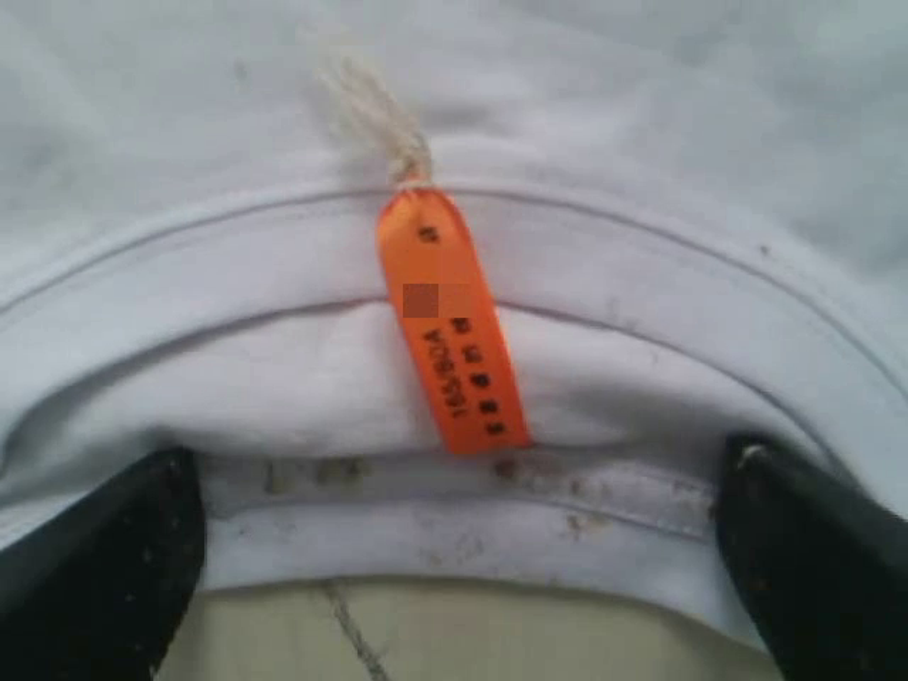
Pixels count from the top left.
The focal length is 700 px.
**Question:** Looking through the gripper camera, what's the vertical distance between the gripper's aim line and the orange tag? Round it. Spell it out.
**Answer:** up: four centimetres

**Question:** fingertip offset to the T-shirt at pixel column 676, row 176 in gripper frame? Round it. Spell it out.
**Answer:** right: three centimetres; up: five centimetres; forward: one centimetre

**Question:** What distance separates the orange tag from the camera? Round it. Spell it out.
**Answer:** ten centimetres

